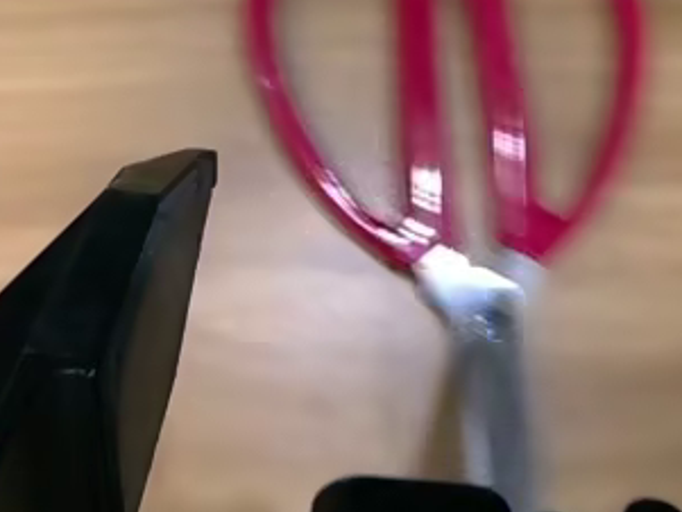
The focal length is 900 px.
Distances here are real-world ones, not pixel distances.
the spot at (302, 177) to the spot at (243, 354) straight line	1.5 in
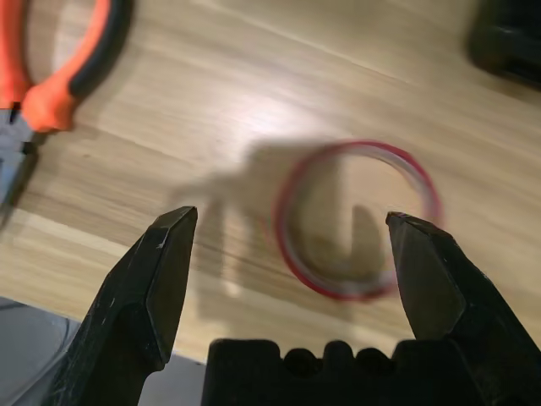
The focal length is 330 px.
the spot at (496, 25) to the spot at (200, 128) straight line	5.9 in
